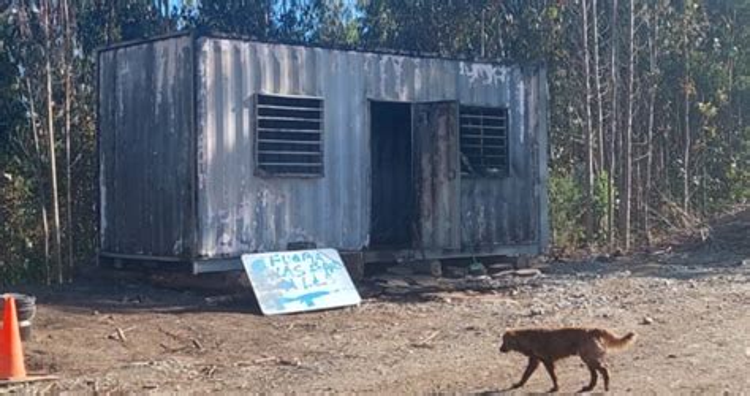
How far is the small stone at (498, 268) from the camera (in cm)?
1545.3
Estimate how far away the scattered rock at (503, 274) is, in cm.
1493.8
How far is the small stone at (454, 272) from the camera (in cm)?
1487.5
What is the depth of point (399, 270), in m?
14.535
